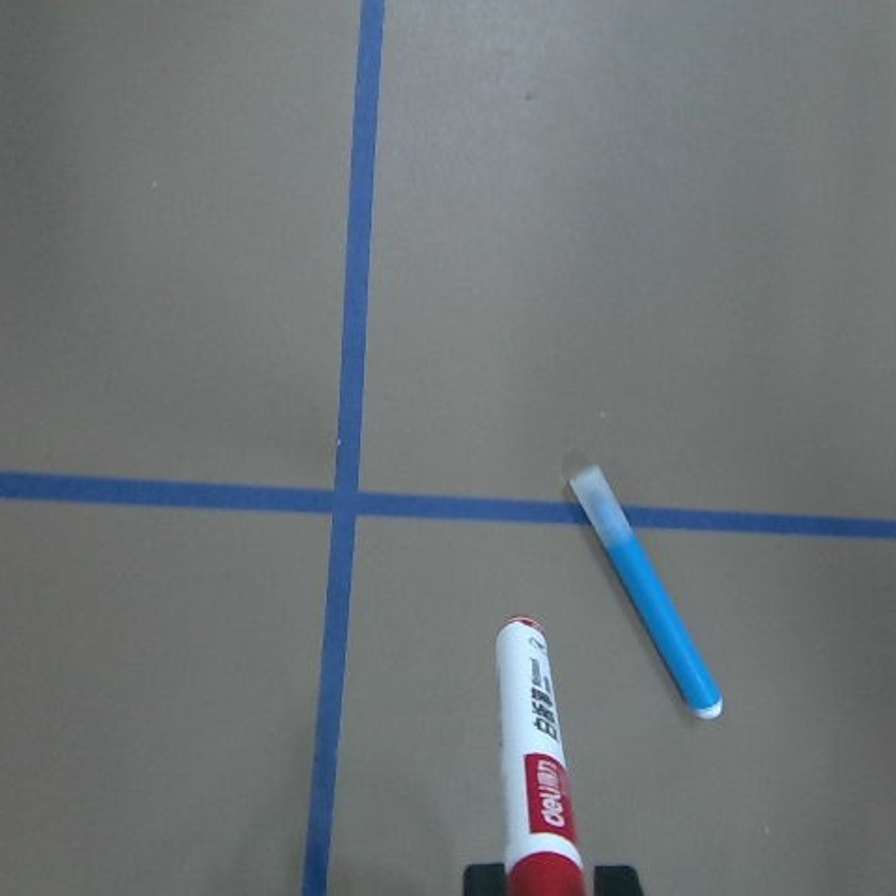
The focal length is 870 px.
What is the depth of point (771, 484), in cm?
44.2
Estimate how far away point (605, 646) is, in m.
0.409
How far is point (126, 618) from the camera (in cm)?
33.7
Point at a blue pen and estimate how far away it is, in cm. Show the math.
Pixel: (588, 484)
Edge pixels: (582, 469), (713, 717)
Apparent size = √((713 − 582)² + (717 − 469)²) = 280 px
Real size ≈ 13.7 cm
Depth = focal length × real size / apparent size = 870 × 13.7 / 280 = 42.6 cm
